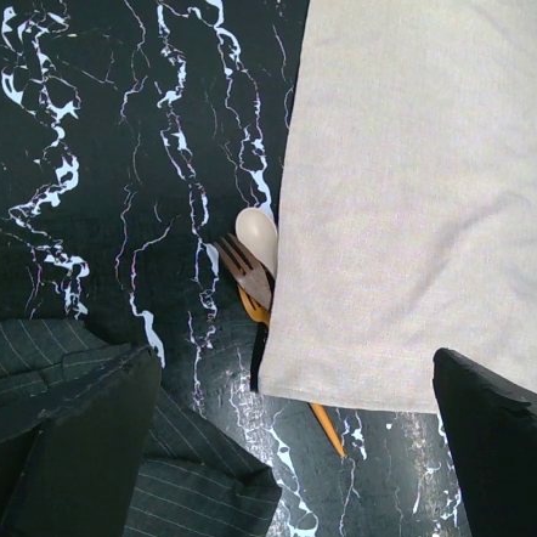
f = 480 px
Q: How much left-right adjustment before the fingers are lined up with the napkin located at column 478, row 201, in mm? Tell me briefly.
A: Just about 175 mm to the right.
Q: Does the brown fork located at column 243, row 264 lie on the left-hand or right-hand side of the gripper? Tell me briefly.
A: Left, no doubt.
Q: What is the distance between the camera and the napkin, in mm? Answer in a sentence.
A: I'd estimate 480 mm.
Q: Advance the TCP 140 mm along its approach direction: would it remain short of the brown fork located at column 243, row 264? (yes/no)
A: yes
